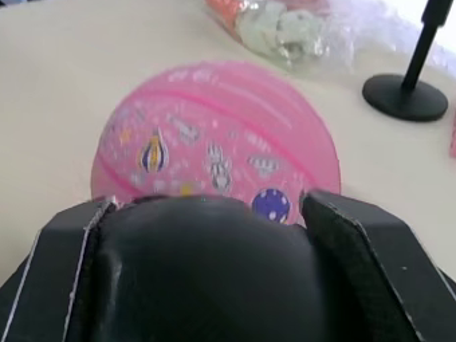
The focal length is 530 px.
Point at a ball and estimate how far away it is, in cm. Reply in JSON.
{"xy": [207, 128], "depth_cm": 30.7}
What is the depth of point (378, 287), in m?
0.07
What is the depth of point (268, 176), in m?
0.30
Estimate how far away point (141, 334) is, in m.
0.06
